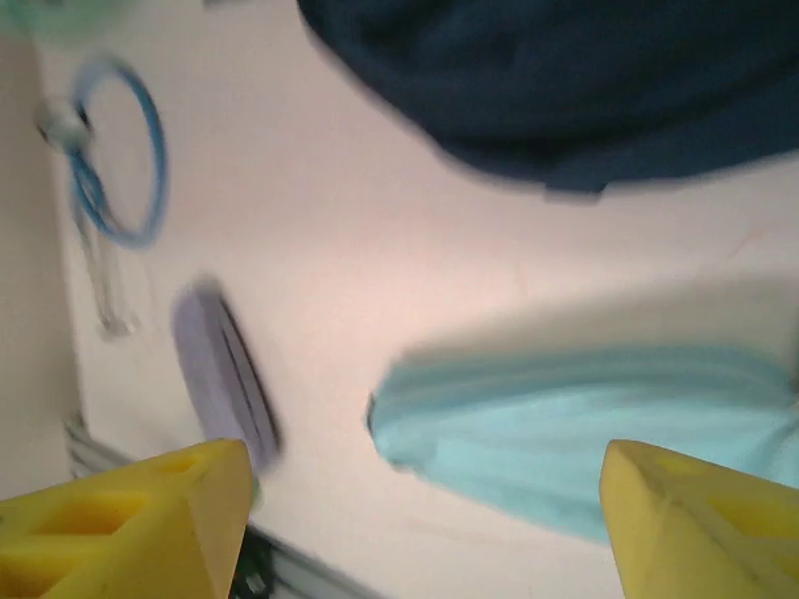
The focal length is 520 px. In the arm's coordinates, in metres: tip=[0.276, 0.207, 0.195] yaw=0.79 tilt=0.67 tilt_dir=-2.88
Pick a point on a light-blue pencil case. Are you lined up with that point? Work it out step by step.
Light-blue pencil case: at (593, 421)
Where the gripper would land, going straight down: (644, 310)
Gap right in the image ~ -0.009 m
Gap up in the image ~ -0.045 m
Image right, in the arm's axes = (cos(yaw), sin(yaw)) = (cos(0.79), sin(0.79)) = (0.704, 0.710)
Image up, in the arm's axes = (-sin(yaw), cos(yaw)) = (-0.710, 0.704)
Move = gap right * image right + gap up * image up = -0.009 * (0.704, 0.710) + (-0.045) * (-0.710, 0.704) = (0.026, -0.038) m
New position = tip + move = (0.276, 0.207) + (0.026, -0.038) = (0.302, 0.169) m
Distance to move = sqrt(0.026**2 + (-0.038)**2) = 0.046 m
Lined up (within 0.02 m)? 0.046 >= 0.02, so no
